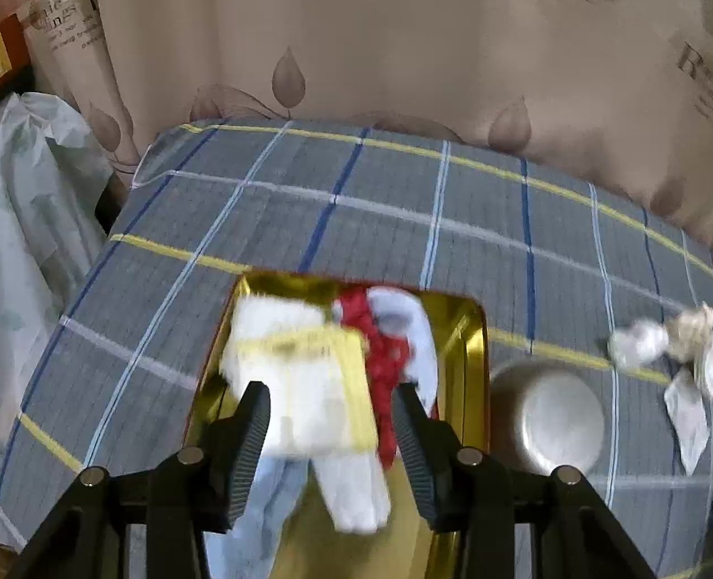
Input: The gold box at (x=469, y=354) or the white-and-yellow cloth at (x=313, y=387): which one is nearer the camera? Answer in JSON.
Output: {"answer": "white-and-yellow cloth"}
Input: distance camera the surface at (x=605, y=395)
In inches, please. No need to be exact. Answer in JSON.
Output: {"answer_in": 9}
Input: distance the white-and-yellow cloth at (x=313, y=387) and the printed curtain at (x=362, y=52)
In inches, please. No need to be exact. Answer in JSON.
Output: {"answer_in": 14}
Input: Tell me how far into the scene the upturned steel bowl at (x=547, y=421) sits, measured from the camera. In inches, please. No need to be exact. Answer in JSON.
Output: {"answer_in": 7}
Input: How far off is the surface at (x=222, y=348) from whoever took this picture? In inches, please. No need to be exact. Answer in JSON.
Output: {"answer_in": 8}
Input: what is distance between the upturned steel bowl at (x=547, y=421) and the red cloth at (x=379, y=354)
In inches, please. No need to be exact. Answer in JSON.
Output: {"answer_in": 5}
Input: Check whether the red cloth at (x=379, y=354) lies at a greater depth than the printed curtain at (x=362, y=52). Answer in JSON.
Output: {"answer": false}
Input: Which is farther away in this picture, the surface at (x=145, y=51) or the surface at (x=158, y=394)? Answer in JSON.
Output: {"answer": "surface at (x=145, y=51)"}
